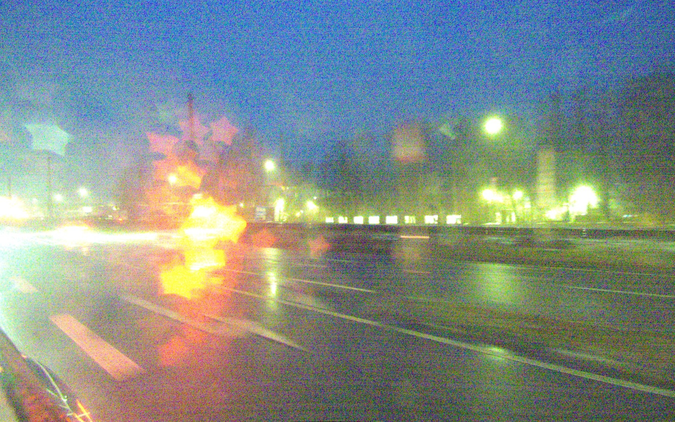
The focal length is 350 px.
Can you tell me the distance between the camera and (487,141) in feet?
143

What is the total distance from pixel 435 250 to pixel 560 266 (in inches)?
154

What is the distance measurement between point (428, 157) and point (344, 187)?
13.6 metres

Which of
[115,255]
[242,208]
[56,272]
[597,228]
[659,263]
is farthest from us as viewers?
[242,208]

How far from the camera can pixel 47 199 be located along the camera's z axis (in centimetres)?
6271

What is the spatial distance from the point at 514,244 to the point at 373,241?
564 centimetres

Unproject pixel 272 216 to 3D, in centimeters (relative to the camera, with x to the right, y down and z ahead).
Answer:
(-861, 99, 5086)

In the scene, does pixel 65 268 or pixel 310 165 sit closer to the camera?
pixel 65 268

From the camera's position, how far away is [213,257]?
1673 cm

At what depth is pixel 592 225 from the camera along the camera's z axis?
21061 mm

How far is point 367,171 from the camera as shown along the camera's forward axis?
60126 millimetres

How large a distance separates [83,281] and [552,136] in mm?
52219

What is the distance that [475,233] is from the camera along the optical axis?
15.4 metres

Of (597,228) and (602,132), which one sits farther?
(602,132)

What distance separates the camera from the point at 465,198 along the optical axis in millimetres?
43903

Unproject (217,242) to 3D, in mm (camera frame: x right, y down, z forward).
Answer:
(-5532, 1511, 16879)

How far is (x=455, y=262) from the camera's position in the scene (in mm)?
11927

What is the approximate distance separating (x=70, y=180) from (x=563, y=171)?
8047 cm

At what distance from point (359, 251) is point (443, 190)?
33.6 meters

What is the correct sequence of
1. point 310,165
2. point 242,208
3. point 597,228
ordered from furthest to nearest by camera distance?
point 242,208 → point 310,165 → point 597,228

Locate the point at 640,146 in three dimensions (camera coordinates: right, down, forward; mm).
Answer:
(32655, -6491, 37218)

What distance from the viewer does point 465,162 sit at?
149 ft
